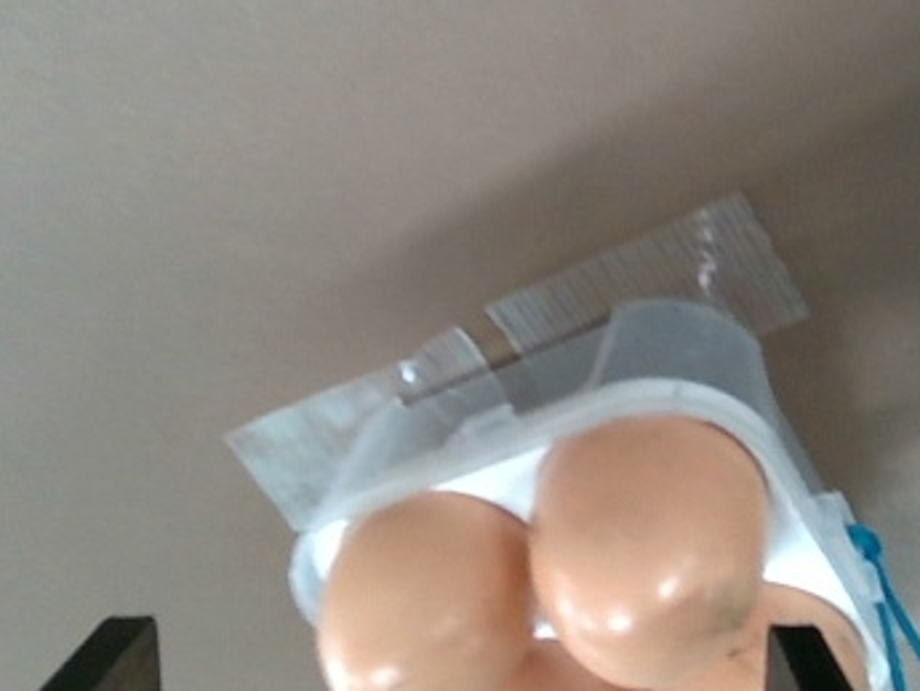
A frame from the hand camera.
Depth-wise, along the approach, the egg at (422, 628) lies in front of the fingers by 16 mm.
